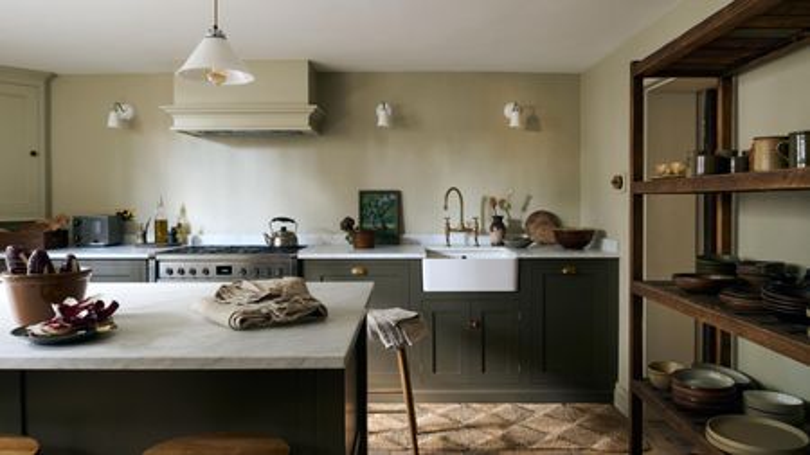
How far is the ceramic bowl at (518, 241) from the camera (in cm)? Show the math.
Opposite edges: (505, 243), (532, 241)
Actual size ≈ 18.2 cm
Size in the image = √((532 − 505)² + (243 − 241)²) = 27 px
Focal length ≈ 530 px
Distance from the camera = focal length × actual size ÷ size in the image = 530 × 18.2 ÷ 27 = 357.3 cm
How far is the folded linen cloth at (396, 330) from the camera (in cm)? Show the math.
Opposite edges: (367, 328), (426, 328)
Actual size ≈ 24.6 cm
Size in the image = 426 − 367 = 59 px
Distance from the camera = focal length × actual size ÷ size in the image = 530 × 24.6 ÷ 59 = 221.0 cm
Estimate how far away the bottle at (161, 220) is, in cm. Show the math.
Opposite edges: (159, 196), (163, 244)
Actual size ≈ 34.8 cm
Size in the image = √((163 − 159)² + (244 − 196)²) = 48 px
Distance from the camera = focal length × actual size ÷ size in the image = 530 × 34.8 ÷ 48 = 384.2 cm
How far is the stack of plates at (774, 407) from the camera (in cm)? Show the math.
Opposite edges: (742, 397), (806, 413)
Actual size ≈ 22.2 cm
Size in the image = √((806 − 742)² + (413 − 397)²) = 66 px
Distance from the camera = focal length × actual size ÷ size in the image = 530 × 22.2 ÷ 66 = 178.3 cm
